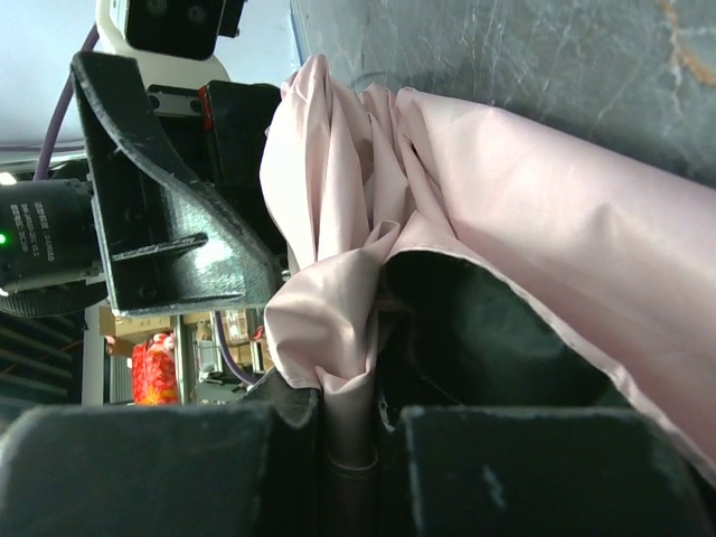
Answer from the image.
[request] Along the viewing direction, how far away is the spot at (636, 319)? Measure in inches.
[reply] 2.6 in
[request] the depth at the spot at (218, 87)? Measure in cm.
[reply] 19.1 cm
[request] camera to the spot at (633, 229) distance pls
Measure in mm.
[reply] 62 mm
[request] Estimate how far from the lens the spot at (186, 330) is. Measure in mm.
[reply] 2819 mm
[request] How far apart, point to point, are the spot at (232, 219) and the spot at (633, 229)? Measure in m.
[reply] 0.106 m
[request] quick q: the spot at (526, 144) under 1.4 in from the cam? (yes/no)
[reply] No
